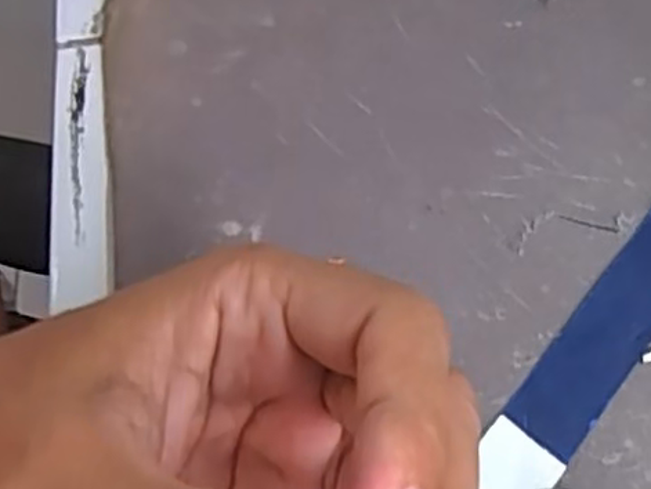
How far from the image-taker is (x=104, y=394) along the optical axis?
160 millimetres

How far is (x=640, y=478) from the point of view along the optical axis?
211 mm

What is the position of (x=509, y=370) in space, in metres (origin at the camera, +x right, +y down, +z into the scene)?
(0.049, 0.034, 0.224)

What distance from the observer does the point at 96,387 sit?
161 mm

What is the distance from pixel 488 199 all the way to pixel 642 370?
6.4 cm

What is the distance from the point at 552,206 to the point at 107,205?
132 mm

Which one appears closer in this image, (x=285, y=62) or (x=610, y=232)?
(x=610, y=232)

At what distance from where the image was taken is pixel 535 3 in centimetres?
27.0

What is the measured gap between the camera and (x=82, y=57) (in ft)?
0.91

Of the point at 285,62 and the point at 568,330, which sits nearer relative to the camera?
the point at 568,330

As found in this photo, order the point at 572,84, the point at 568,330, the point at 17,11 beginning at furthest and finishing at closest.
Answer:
the point at 17,11 > the point at 572,84 > the point at 568,330

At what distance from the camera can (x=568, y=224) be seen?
9.39 inches

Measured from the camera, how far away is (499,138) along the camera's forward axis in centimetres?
25.1

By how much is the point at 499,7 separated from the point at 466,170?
0.06 meters

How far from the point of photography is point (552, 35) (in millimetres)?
265

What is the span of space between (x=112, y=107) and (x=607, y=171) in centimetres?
15.4

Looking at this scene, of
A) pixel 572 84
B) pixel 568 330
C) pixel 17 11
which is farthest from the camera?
pixel 17 11

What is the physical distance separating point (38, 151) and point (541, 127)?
1.082ft

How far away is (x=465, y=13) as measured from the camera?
272 mm

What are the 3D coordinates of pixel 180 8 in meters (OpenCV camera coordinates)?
(-0.048, -0.079, 0.279)

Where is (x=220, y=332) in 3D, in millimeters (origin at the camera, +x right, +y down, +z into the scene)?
(-20, 17, 168)
